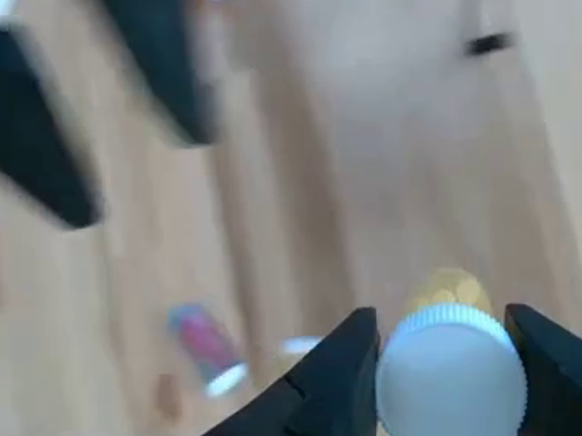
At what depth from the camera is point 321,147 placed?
39.5cm

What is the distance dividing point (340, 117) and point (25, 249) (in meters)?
0.26

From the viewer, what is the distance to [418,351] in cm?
8.2

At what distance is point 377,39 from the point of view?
0.39 m

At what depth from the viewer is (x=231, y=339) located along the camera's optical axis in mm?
396

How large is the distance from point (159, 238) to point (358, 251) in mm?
149

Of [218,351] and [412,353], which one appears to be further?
[218,351]

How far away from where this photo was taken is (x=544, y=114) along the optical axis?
21.3cm

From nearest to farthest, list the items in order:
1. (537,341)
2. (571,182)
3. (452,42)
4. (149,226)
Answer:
(537,341), (571,182), (452,42), (149,226)

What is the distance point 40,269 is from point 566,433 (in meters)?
0.44

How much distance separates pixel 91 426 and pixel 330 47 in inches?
12.84

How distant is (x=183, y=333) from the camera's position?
403 mm

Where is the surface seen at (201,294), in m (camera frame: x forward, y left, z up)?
(0.408, 0.062, -0.056)

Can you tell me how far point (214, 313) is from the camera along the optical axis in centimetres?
40.3

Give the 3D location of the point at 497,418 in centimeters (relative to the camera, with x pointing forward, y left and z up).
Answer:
(8.1, -3.3, -3.2)

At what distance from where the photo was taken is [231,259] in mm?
404

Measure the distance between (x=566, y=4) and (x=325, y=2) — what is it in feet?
0.73

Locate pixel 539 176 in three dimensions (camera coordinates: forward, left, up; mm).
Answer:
(346, -168, 29)

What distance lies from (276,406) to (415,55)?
1.172ft

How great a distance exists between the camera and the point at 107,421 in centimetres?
41.7

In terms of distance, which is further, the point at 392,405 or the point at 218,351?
the point at 218,351

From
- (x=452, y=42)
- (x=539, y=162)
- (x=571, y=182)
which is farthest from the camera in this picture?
(x=452, y=42)
